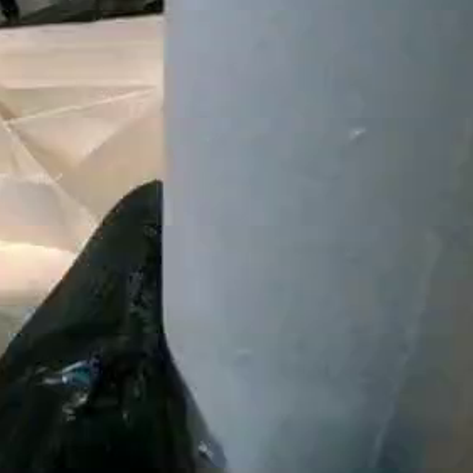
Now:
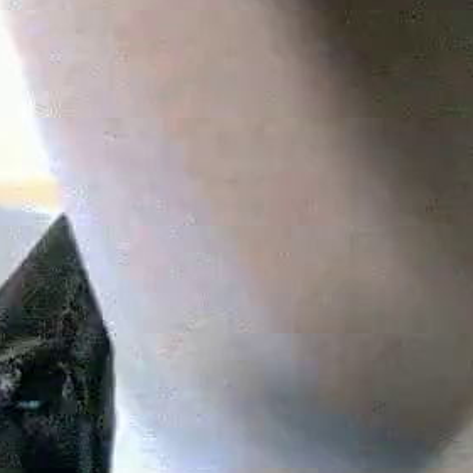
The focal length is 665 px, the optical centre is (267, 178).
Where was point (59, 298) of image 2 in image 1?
on the gripper
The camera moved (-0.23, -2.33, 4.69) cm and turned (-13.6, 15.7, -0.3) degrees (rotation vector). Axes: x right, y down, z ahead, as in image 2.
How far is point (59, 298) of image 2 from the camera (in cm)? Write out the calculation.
In image 1: it moves with the camera, so can't triangulate
Depth ≈ 7.3 cm
